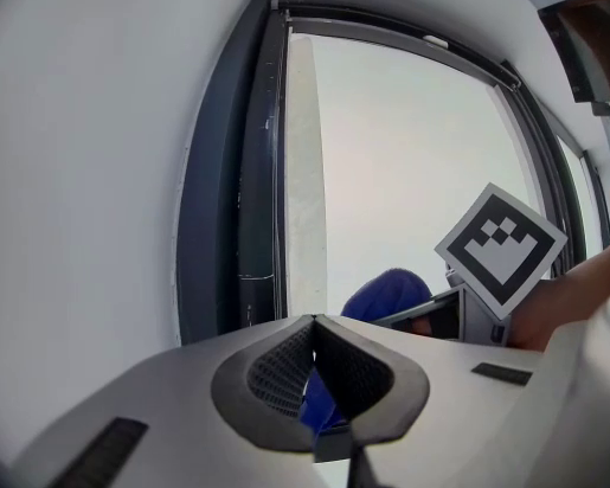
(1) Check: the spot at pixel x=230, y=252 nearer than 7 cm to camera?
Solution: no
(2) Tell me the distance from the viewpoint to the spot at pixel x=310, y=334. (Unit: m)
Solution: 0.101 m
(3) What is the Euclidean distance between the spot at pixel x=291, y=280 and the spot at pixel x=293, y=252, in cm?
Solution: 3.9 cm
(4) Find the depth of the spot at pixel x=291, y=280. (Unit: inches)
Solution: 10.1 in
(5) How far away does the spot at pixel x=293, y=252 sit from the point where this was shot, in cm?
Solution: 25.8 cm
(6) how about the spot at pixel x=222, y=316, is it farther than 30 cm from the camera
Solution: no
